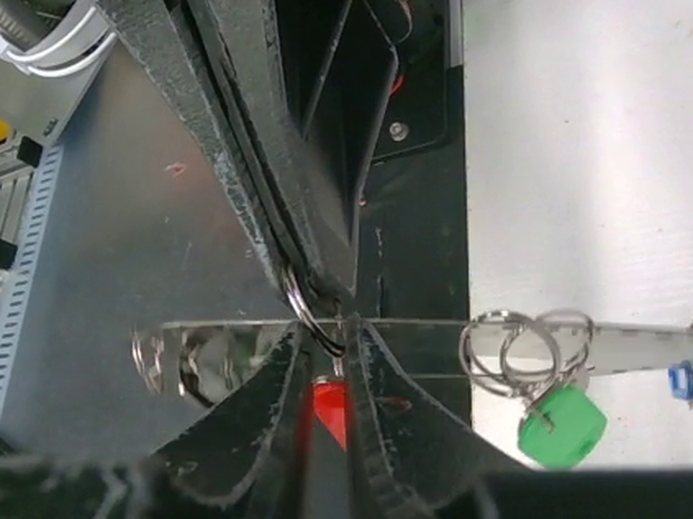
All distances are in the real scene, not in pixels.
[request] How far are pixel <359, 49> and pixel <66, 161> from each other? A rough figure will do.
[reply] Approximately 63 cm.
[request] From where the camera stands, is pixel <646, 305> or pixel <638, 482> closer?
[reply] Pixel <638, 482>.
[request] Pixel <359, 49> — depth? A rough figure will do.
[reply] Approximately 19 cm.
[request] closest to cam between pixel <49, 149> and pixel <164, 316>?
[reply] Pixel <164, 316>.
[request] Farther one, pixel <97, 372> or pixel <66, 161>?
[reply] Pixel <66, 161>.
